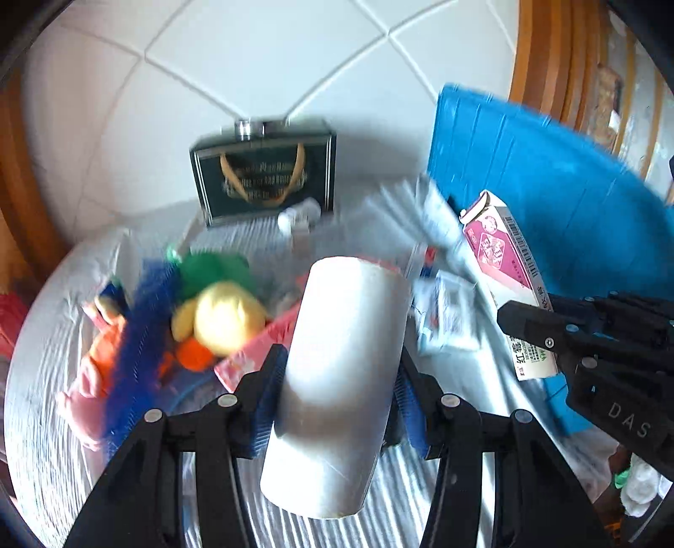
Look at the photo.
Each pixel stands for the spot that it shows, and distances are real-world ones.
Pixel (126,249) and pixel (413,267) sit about 605mm from each other.
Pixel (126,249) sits 447mm from the camera.
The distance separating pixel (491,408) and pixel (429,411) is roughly 273mm.
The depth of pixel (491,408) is 259mm.
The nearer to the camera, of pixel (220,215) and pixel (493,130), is pixel (493,130).
